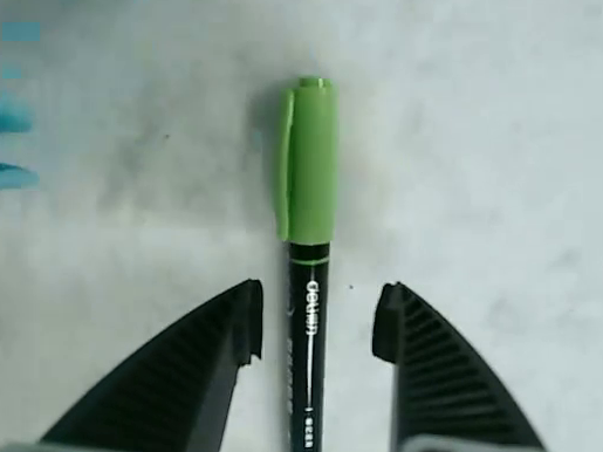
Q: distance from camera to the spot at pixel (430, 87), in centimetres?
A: Approximately 13.9 cm
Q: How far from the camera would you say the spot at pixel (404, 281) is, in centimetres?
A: Approximately 15.4 cm
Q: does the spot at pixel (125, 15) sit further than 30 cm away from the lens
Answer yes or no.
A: No
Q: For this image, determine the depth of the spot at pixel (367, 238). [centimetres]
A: Approximately 15.0 cm
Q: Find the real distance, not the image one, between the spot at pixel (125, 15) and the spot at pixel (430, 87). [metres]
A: Approximately 0.079 m
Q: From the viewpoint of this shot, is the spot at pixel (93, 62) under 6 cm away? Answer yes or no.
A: No
